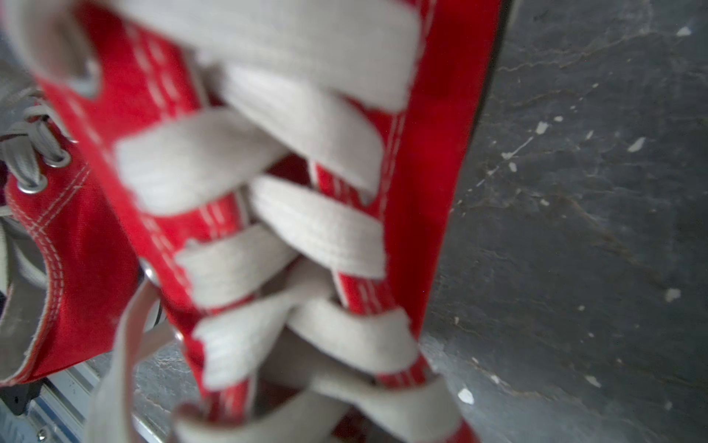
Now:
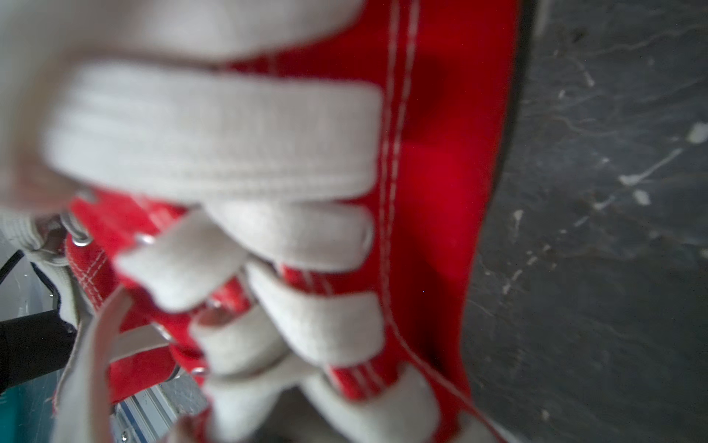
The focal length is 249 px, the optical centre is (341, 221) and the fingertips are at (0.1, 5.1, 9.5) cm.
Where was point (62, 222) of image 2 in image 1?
[3, 167]
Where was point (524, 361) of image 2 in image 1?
[444, 284]
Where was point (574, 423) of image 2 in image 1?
[474, 322]
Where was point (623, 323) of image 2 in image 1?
[501, 249]
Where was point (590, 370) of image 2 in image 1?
[483, 283]
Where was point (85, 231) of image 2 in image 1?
[37, 172]
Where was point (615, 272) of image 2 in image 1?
[498, 216]
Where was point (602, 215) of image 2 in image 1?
[491, 179]
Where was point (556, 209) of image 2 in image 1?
[467, 175]
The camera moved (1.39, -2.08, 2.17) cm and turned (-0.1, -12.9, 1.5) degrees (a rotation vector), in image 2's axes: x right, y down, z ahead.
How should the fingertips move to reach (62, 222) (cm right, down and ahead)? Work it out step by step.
Same point in image 1: (3, 167)
Lens distortion: small
Corrected for the turn = (3, 167) rotated by (0.1, 12.9, -1.5) degrees = (126, 185)
Disparity in x = 126 - 62 = 64 px
Pixels from centre = 126 - 341 = -215 px
Depth = (focal length * move right - pixels from centre * move ahead) / disparity = (249 * 1.39 - (-215) * 2.17) / 64 = (346.11 - (-466.55)) / 64 = 812.66 / 64 = 12.7 cm
Right of the camera = (x - centre x) * depth / focal length = (62 - 341) * 12.7 / 249 = -14.2 cm
Down from the camera = (y - centre y) * depth / focal length = (222 - 221) * 12.7 / 249 = 0.1 cm
From the fingertips = (right, down, depth) - fingertips = (-14.2, 0.1, 12.7) - (0.1, 5.1, 9.5) = (-14.3, -5.0, 3.2) cm
Would closing now pinch that exact spot? no
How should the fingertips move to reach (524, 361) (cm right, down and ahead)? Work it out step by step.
Same point in image 1: (444, 284)
Lens distortion: small
Corrected for the turn = (444, 284) rotated by (0.1, 12.9, -1.5) degrees = (520, 288)
Disparity in y = 288 - 361 = -73 px
Pixels from centre = 288 - 221 = 67 px
Depth = (focal length * move down - pixels from centre * move ahead) / disparity = (249 * (-2.08) - 67 * 2.17) / (-73) = (-517.92 - 145.39) / (-73) = -663.31 / (-73) = 9.1 cm
Right of the camera: about 6.7 cm
Down from the camera: about 4.8 cm
From the fingertips = (right, down, depth) - fingertips = (6.7, 4.8, 9.1) - (0.1, 5.1, 9.5) = (6.6, -0.3, -0.4) cm
Would closing now pinch that exact spot? no
